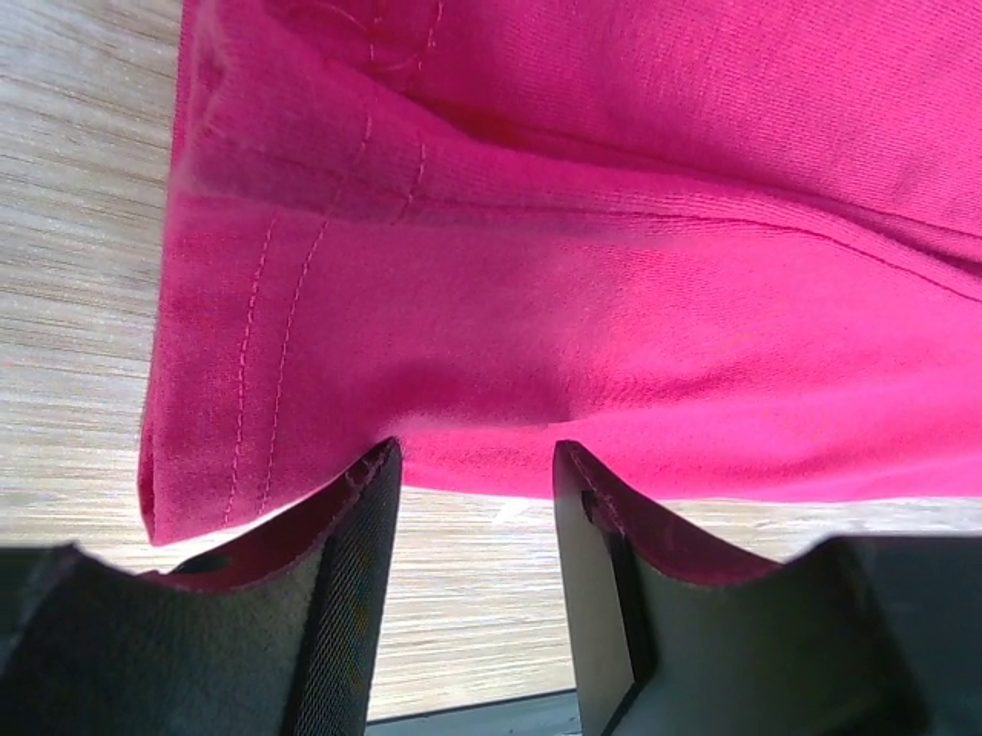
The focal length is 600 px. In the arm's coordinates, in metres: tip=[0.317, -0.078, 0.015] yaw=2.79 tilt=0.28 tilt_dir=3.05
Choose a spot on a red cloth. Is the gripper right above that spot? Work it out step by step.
Red cloth: at (666, 233)
Where the gripper would land: (475, 435)
Gap right in the image ≈ 0.038 m
Gap up in the image ≈ 0.056 m
Image right, in the arm's axes = (cos(yaw), sin(yaw)) = (cos(2.79), sin(2.79)) = (-0.939, 0.344)
Image up, in the arm's axes = (-sin(yaw), cos(yaw)) = (-0.344, -0.939)
Move = gap right * image right + gap up * image up = 0.038 * (-0.939, 0.344) + 0.056 * (-0.344, -0.939) = (-0.055, -0.040) m
Target = tip + move = (0.317, -0.078) + (-0.055, -0.040) = (0.262, -0.118) m
Distance to move = sqrt((-0.055)^2 + (-0.040)^2) = 0.068 m
Lined up (within 0.02 m)? 0.068 >= 0.02, so no
